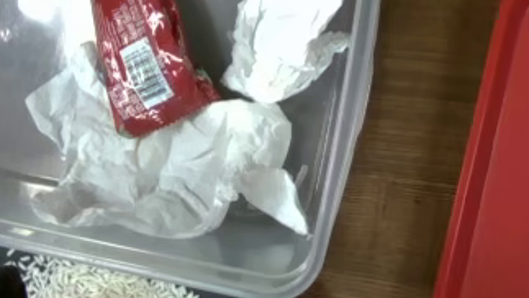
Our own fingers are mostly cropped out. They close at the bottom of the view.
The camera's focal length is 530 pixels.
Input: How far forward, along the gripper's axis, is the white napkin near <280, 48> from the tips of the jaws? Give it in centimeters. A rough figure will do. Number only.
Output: 17
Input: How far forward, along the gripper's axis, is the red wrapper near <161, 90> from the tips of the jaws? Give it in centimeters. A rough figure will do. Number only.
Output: 17
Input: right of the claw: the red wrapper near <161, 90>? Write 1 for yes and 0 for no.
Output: 0
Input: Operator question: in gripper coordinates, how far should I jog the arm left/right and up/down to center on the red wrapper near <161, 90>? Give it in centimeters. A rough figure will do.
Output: 6 to the left; 4 down
